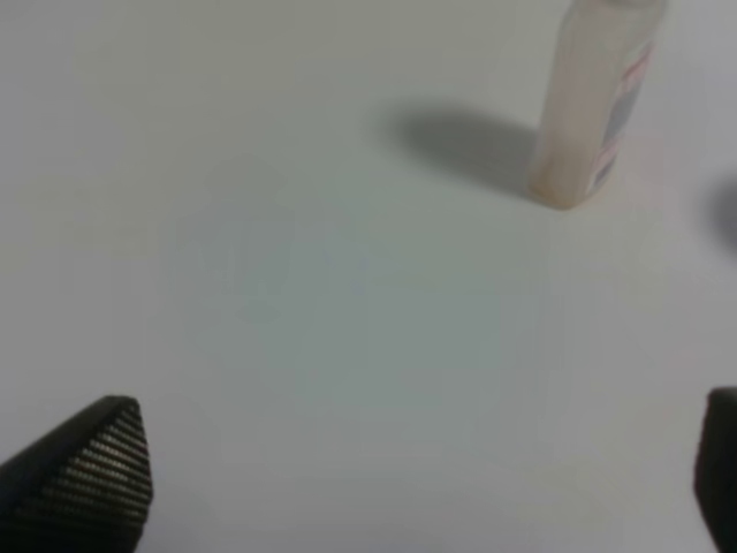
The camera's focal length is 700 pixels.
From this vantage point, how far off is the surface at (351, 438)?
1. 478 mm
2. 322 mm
2. 322 mm
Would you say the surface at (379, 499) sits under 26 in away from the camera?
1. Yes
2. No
1. Yes
